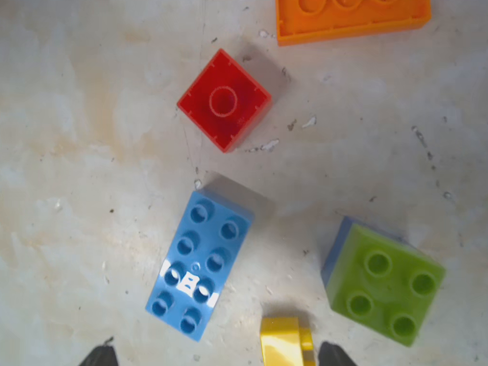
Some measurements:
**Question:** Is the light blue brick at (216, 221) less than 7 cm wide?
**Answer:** yes

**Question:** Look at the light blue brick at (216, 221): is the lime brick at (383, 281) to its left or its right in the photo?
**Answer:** right

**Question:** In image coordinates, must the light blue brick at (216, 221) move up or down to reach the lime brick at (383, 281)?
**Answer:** down

